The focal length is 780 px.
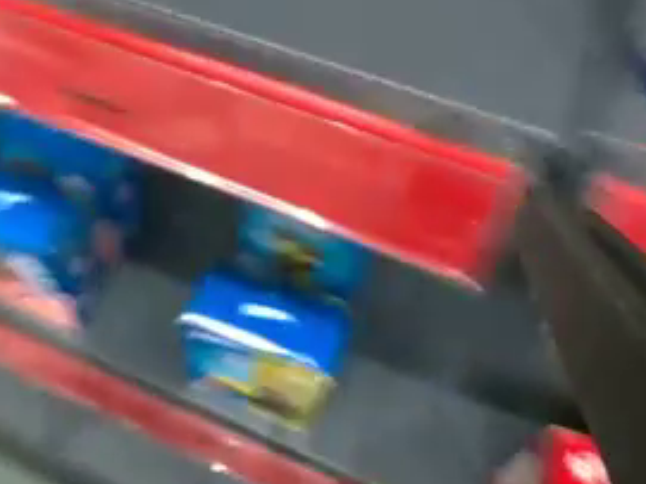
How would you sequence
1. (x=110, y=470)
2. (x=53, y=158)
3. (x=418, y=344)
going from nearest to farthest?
(x=53, y=158) < (x=418, y=344) < (x=110, y=470)

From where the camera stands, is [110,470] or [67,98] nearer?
[67,98]

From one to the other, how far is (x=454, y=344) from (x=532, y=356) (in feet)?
0.180

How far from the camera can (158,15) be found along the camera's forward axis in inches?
9.05

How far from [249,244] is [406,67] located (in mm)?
346

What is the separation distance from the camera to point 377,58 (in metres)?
0.228

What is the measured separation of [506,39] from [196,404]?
38.8 centimetres

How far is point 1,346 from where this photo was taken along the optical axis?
0.578m

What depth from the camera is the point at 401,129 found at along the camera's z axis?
221 mm

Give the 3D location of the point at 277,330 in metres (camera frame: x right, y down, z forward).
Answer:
(-0.029, 0.053, 0.474)

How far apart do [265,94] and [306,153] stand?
0.021m

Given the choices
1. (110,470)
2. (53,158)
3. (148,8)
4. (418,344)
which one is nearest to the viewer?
(148,8)

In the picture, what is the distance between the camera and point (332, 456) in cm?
55.2

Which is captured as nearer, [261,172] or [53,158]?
[261,172]

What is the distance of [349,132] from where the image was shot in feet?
0.733

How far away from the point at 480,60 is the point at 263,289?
28.3 centimetres

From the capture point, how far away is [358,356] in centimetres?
58.9

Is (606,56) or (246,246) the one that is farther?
(246,246)

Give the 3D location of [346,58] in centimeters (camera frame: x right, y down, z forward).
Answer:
(0.6, -5.2, 22.7)

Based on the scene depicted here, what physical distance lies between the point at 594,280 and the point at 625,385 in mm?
14

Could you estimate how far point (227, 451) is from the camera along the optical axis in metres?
0.569

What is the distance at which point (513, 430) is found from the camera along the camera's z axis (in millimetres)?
574

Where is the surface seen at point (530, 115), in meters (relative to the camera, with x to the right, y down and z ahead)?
(0.054, -0.034, 0.222)
